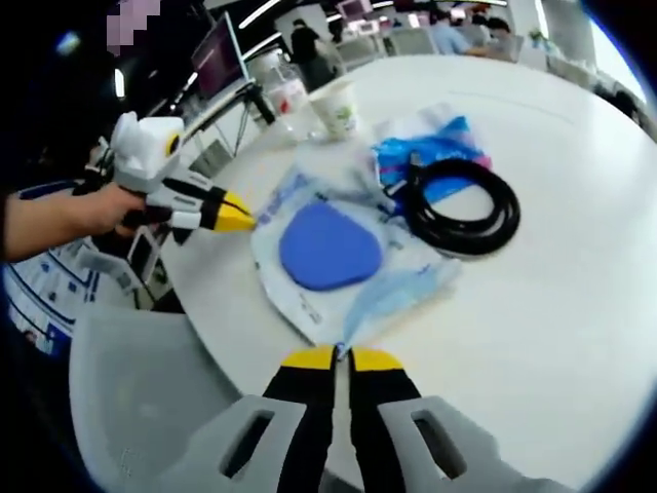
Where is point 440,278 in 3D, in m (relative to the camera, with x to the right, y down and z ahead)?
(0.071, 0.020, 0.139)

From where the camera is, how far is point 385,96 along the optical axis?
37.9 centimetres

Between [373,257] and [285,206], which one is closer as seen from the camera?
[373,257]

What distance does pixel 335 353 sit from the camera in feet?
0.325

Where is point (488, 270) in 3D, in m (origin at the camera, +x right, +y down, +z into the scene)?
(0.112, 0.015, 0.135)

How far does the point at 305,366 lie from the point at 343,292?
0.080 m

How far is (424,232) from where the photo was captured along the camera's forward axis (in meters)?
0.161

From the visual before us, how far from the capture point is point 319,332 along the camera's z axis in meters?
0.150

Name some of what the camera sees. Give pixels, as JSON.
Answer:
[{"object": "black coiled cable", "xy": [459, 205]}]

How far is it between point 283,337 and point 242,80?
0.596 meters

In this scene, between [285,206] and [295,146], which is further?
[295,146]

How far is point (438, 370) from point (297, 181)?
0.757 ft

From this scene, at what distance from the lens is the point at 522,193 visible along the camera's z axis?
0.153 meters

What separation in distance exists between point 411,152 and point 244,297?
0.745ft

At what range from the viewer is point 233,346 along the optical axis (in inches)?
6.98

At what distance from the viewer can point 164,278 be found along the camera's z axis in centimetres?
128.7

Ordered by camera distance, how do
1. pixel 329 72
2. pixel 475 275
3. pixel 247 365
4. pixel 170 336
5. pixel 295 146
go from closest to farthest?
pixel 475 275, pixel 247 365, pixel 170 336, pixel 295 146, pixel 329 72

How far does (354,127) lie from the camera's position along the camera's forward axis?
29.5cm
